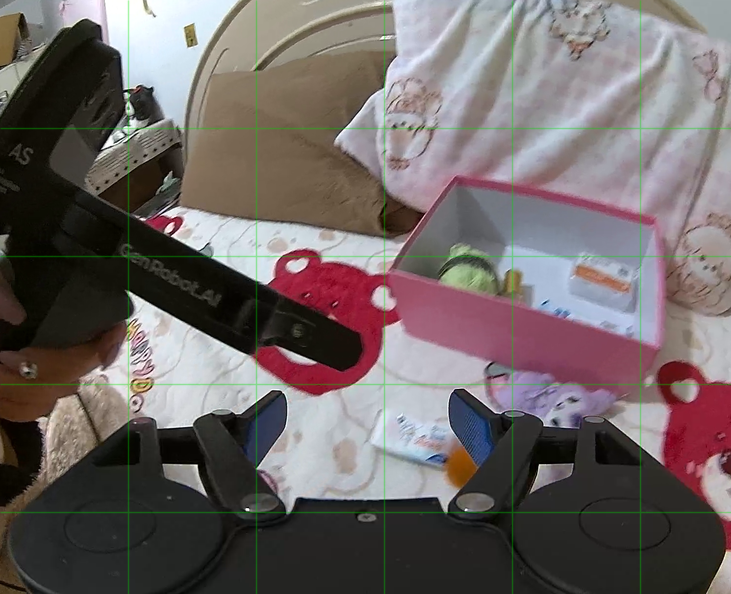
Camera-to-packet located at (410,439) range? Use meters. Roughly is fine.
0.33 m.

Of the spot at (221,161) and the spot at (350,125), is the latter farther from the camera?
No.

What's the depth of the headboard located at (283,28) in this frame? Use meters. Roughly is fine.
0.64 m.

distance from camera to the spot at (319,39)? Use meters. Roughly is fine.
0.63 m.

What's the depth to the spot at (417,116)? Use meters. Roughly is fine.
0.47 m.

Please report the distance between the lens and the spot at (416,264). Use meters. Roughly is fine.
0.43 m.

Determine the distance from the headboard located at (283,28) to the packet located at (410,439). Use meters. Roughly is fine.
0.84 m.

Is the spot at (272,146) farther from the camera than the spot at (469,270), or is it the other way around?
The spot at (272,146).

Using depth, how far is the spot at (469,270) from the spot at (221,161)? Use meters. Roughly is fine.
0.61 m.

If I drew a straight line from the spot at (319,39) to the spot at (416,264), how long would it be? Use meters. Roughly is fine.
0.56 m.

